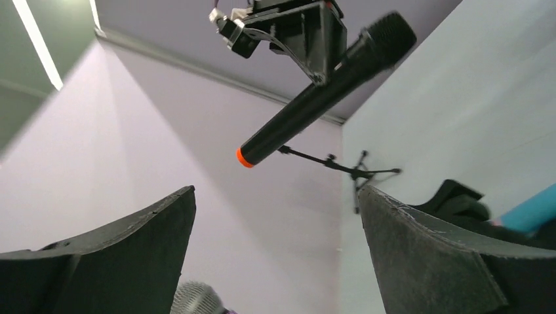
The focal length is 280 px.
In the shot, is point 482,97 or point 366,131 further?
point 366,131

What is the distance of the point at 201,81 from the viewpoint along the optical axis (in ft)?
3.362

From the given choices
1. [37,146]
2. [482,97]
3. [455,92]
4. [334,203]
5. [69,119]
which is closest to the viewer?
[482,97]

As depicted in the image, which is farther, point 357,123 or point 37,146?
point 357,123

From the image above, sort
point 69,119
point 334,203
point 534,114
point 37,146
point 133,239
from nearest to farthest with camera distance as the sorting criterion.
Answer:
1. point 133,239
2. point 534,114
3. point 37,146
4. point 69,119
5. point 334,203

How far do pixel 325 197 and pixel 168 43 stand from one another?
768 millimetres

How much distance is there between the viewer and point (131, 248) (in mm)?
85

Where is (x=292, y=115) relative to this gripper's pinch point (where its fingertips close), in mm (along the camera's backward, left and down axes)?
(-174, -15, -67)

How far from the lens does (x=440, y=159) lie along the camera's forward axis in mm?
593

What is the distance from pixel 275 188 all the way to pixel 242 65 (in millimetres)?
458

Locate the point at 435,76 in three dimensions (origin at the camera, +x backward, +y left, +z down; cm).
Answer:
(-68.3, -37.9, -19.7)

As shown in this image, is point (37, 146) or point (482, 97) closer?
point (482, 97)

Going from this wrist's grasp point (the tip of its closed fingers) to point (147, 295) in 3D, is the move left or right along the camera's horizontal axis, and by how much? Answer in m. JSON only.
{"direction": "left", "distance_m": 0.044}

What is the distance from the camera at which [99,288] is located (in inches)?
2.77

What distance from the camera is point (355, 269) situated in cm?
76.3

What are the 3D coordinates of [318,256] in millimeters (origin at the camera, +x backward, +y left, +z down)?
(-868, -120, 307)

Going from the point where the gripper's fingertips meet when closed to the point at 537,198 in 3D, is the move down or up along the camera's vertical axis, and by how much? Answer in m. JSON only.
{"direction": "down", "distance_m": 0.036}

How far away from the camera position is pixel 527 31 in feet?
1.615

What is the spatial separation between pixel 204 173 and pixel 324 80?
2.131ft

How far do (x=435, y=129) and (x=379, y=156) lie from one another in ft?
0.666

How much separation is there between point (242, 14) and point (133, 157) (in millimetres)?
614

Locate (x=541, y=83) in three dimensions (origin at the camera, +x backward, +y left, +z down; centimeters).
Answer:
(-44.2, -41.4, -11.7)

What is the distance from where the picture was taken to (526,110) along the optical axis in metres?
0.453

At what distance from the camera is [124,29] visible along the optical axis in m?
0.956

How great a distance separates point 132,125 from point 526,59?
37.28 inches

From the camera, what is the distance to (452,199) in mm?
264

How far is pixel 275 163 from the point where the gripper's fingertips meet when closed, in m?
0.827
